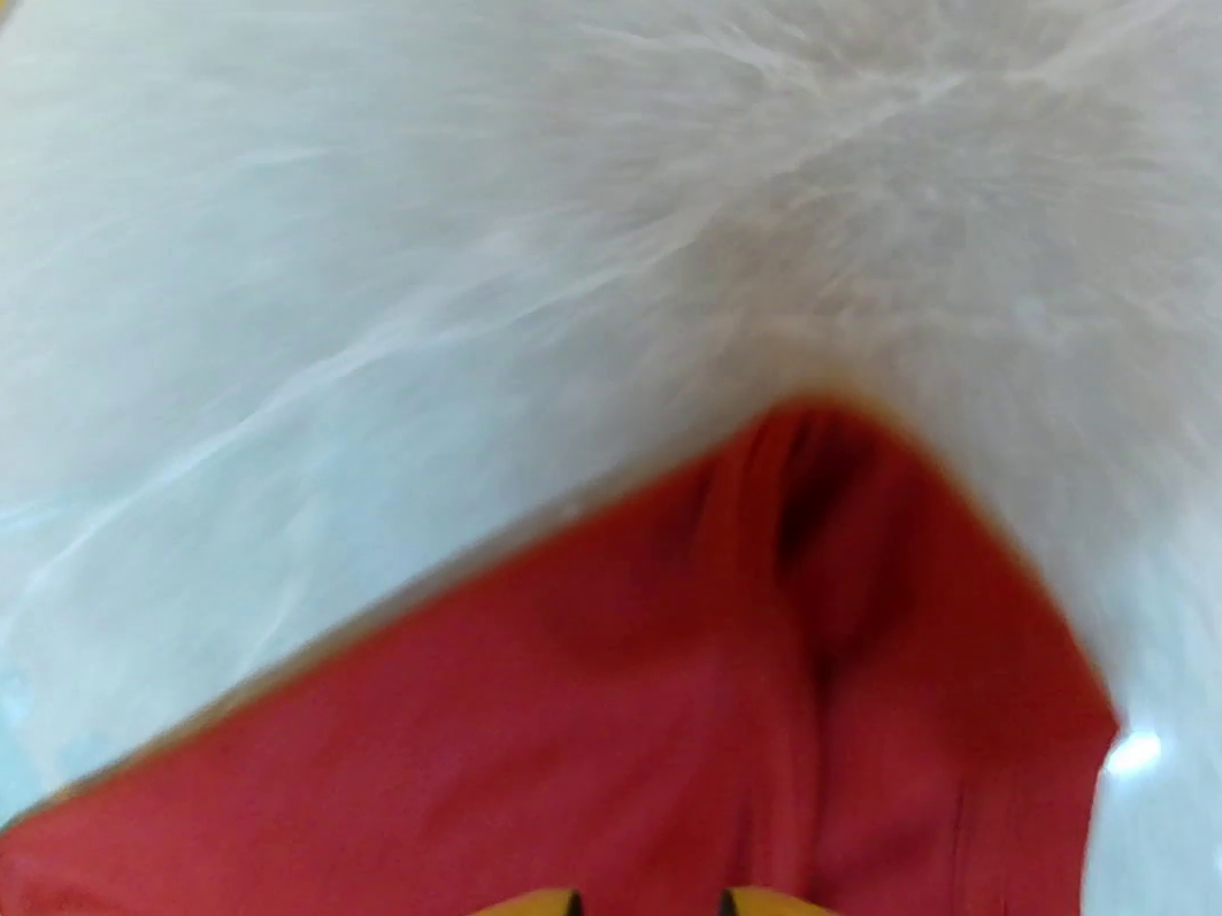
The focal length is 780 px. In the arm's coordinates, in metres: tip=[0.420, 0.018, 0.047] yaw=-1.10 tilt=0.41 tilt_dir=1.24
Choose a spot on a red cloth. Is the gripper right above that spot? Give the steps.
Red cloth: at (784, 671)
Spot straight below the gripper: (710, 749)
Offset right in the image ≈ 0.011 m
Offset up in the image ≈ 0.016 m
Image right, in the arm's axes = (cos(yaw), sin(yaw)) = (cos(-1.10), sin(-1.10)) = (0.454, -0.891)
Image up, in the arm's axes = (-sin(yaw), cos(yaw)) = (0.891, 0.454)
Move = offset right * image right + offset up * image up = 0.011 * (0.454, -0.891) + 0.016 * (0.891, 0.454) = (0.019, -0.003) m
New position = tip + move = (0.420, 0.018) + (0.019, -0.003) = (0.439, 0.015) m
Length of the move = sqrt(0.019^2 + (-0.003)^2) = 0.019 m
Lined up (within 0.02 m)? 0.019 < 0.02, so yes
